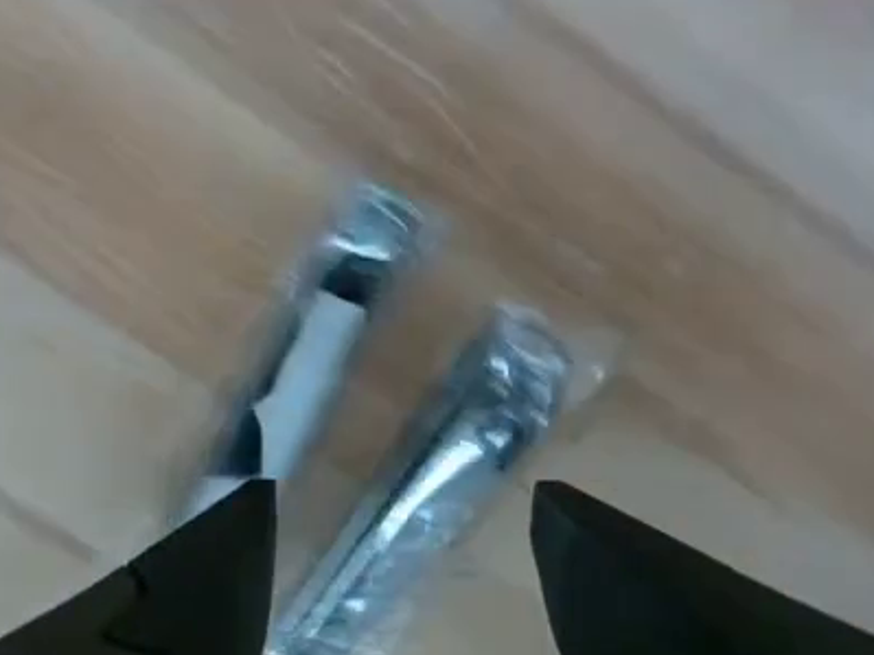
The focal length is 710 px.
Is the silver nail clipper at (485, 417) left or right of the gripper, and by how much? Use inches. Count right as positive.
+0.5

Looking at the wrist camera feed, what's the up/down separation between the silver nail clipper at (485, 417) and the gripper's pointing line? Use inches. Positive means up.
+0.4

How far does the TCP still need to travel forward to reach the level of the silver nail clipper at (485, 417)? Use inches.
0.4

